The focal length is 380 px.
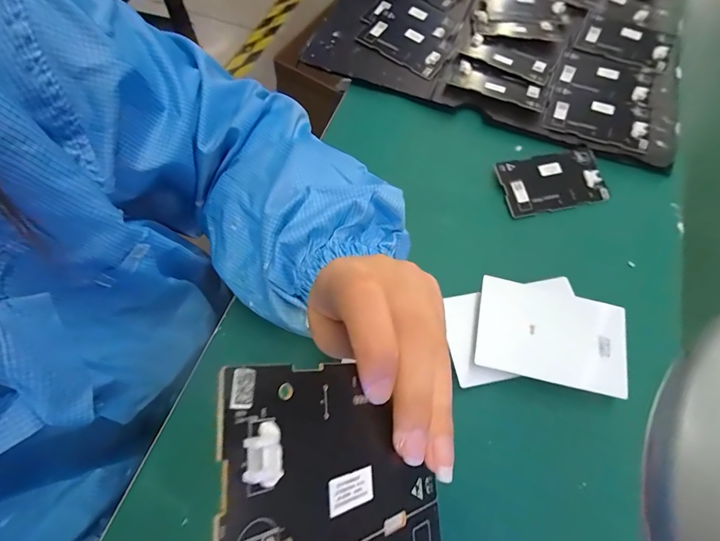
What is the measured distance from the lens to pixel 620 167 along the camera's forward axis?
0.36m

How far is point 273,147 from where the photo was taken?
11.34 inches

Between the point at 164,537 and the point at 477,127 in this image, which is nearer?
the point at 164,537

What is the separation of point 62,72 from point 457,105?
0.33 metres

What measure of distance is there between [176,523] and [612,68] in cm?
57.6

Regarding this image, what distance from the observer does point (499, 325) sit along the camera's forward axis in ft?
0.89

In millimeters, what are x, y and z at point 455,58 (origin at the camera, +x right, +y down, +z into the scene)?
(104, -231, 410)

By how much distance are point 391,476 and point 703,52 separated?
50.57 inches

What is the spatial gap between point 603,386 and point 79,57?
37.6cm

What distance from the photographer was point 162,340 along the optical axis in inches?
10.79

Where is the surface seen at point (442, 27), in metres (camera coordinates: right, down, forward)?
(0.093, -0.273, 0.423)

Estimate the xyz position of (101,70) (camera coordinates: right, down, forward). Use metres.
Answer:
(-0.137, -0.106, 0.200)

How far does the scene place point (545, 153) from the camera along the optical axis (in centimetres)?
36.7

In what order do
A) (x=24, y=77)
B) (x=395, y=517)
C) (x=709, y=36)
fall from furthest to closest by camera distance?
(x=709, y=36) → (x=24, y=77) → (x=395, y=517)

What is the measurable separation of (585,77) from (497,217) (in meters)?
0.20

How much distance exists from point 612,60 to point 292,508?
524mm

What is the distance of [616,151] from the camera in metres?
0.37

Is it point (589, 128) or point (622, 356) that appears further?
point (589, 128)

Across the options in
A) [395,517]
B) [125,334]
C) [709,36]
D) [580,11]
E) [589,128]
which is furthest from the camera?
[709,36]

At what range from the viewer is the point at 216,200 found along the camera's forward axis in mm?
291

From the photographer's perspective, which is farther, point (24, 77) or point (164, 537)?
point (164, 537)

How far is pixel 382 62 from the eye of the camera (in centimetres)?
40.4

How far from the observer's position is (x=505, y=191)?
1.143 feet
